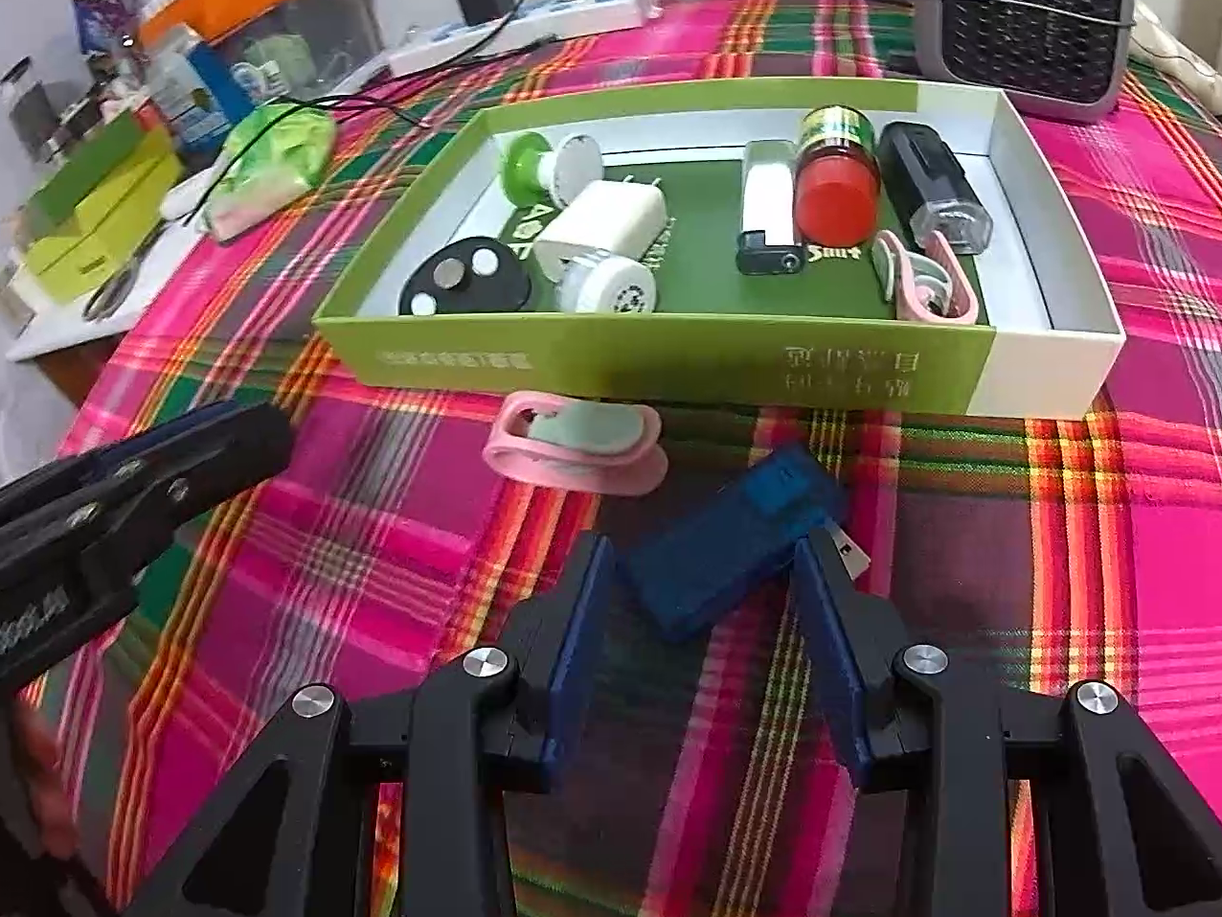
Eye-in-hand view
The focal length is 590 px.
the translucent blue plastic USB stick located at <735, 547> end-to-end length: 5.1 cm
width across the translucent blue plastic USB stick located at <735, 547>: 2.2 cm
